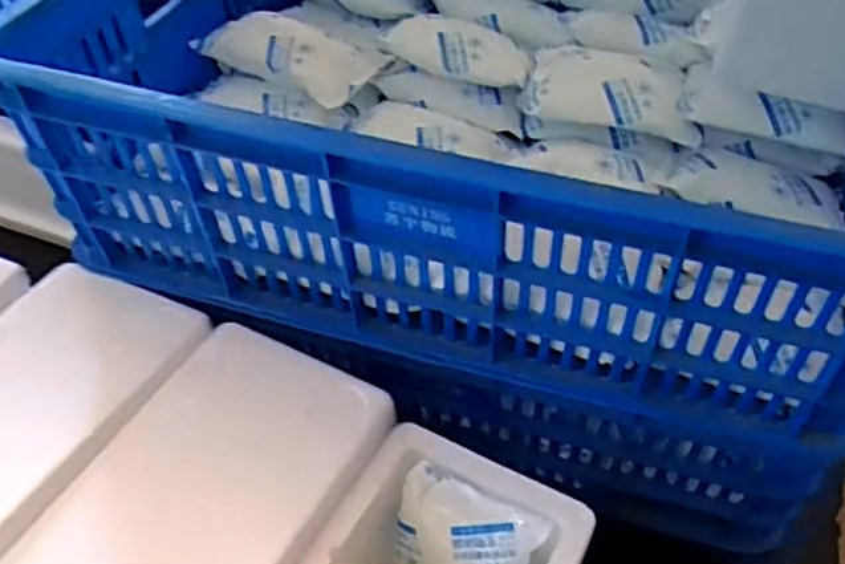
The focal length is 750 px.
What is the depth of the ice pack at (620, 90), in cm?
61.7
